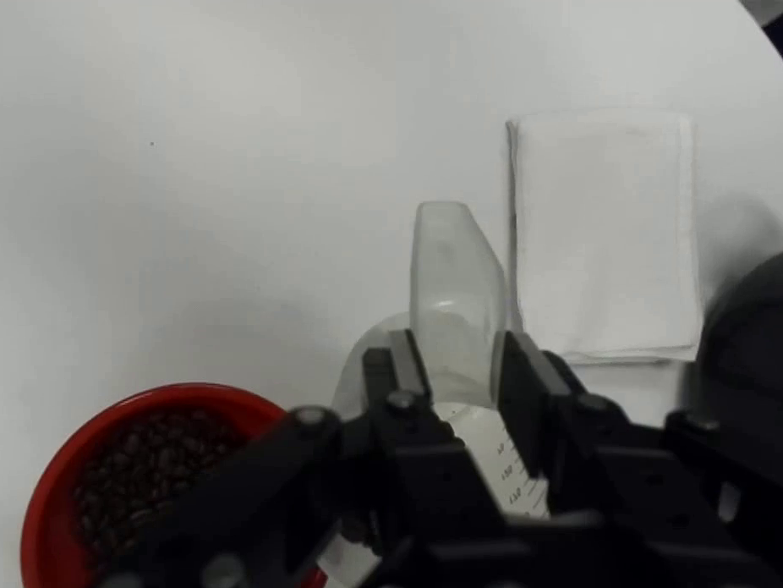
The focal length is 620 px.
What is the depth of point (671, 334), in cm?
43.9
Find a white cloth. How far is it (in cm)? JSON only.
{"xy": [606, 265], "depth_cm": 43.1}
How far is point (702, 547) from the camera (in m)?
0.082
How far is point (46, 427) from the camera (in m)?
0.355
